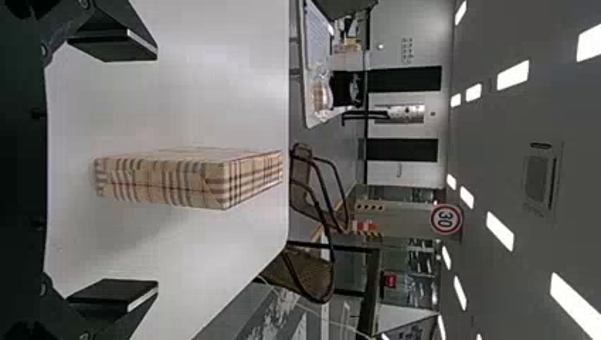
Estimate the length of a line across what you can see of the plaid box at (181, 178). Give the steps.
Real span ≈ 14.0 cm
Edges: (97, 178), (281, 178)
Span in the image = 281 - 97 = 184 px
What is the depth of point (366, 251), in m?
2.00
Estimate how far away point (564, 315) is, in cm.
309.1
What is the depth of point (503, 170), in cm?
484.0
